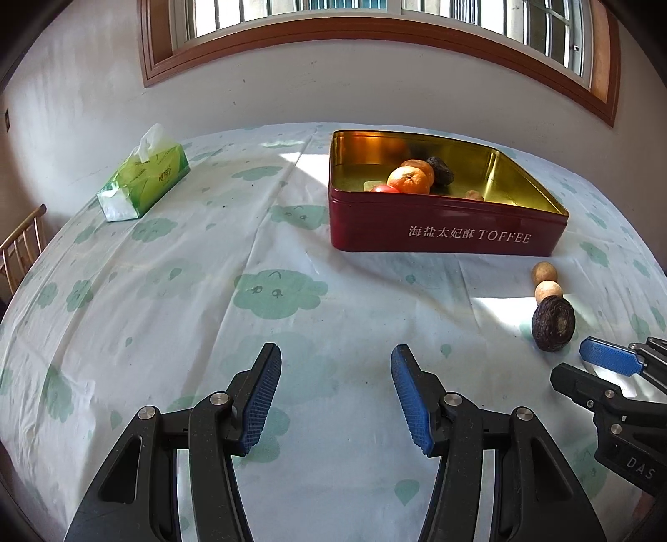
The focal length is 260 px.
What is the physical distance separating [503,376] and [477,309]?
52 millimetres

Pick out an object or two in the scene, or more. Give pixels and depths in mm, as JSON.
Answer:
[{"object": "green tissue pack", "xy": [144, 183], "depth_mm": 248}]

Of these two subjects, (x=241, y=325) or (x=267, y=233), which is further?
(x=267, y=233)

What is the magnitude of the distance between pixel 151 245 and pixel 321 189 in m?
0.197

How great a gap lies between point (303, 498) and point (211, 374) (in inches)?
3.40

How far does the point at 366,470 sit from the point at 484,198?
0.309 m

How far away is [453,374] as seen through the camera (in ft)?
0.424

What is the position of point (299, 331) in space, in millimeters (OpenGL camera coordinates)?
(-22, -30, -152)

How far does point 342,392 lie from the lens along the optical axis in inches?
4.99

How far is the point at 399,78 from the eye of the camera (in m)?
0.473

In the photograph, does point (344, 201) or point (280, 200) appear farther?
point (280, 200)

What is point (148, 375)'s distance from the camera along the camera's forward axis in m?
0.126

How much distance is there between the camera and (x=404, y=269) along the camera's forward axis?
0.186 meters

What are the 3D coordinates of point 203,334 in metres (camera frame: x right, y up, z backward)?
(-0.086, -0.034, -0.149)

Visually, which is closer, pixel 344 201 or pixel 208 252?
pixel 344 201

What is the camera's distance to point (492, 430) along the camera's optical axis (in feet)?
0.201

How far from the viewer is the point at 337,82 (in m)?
0.501

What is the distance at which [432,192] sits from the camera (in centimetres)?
27.0
